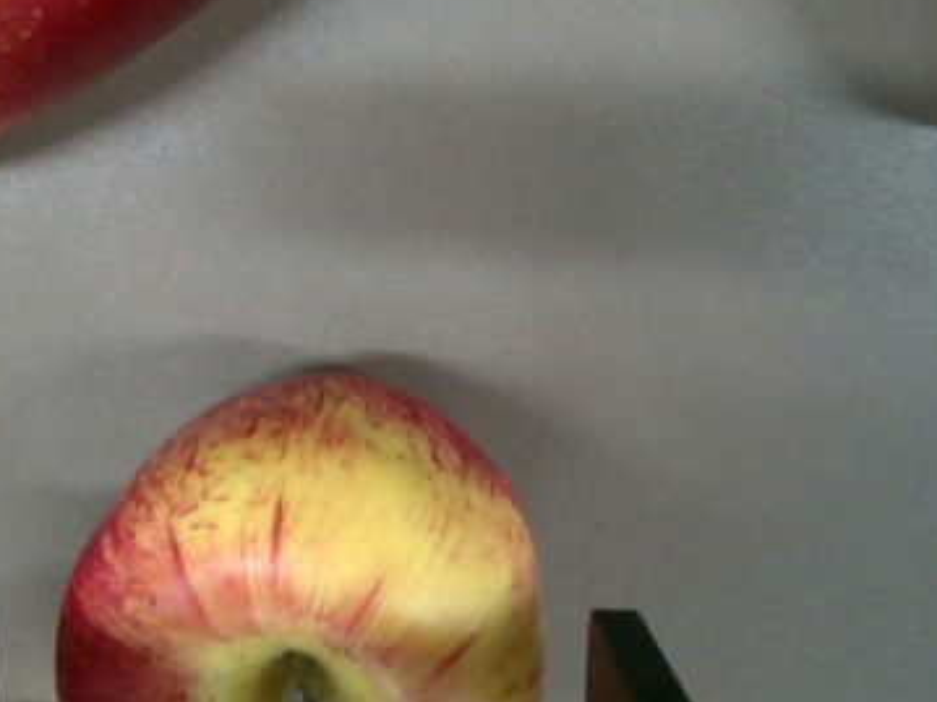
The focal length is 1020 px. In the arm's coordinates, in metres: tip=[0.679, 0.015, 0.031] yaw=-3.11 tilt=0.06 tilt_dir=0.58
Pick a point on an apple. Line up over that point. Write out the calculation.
Apple: at (298, 671)
Spot straight below the gripper: (289, 664)
Error right in the image: about 0.004 m
Error up in the image: about 0.011 m
Image right, in the arm's axes = (cos(yaw), sin(yaw)) = (cos(-3.11), sin(-3.11)) = (-1.000, -0.032)
Image up, in the arm's axes = (-sin(yaw), cos(yaw)) = (0.032, -1.000)
Move = error right * image right + error up * image up = 0.004 * (-1.000, -0.032) + 0.011 * (0.032, -1.000) = (-0.004, -0.011) m
Goal = tip + move = (0.679, 0.015) + (-0.004, -0.011) = (0.675, 0.004) m
Length of the move = sqrt((-0.004)^2 + (-0.011)^2) = 0.012 m
Lined up already (within 0.02 m)? 0.012 < 0.02, so yes
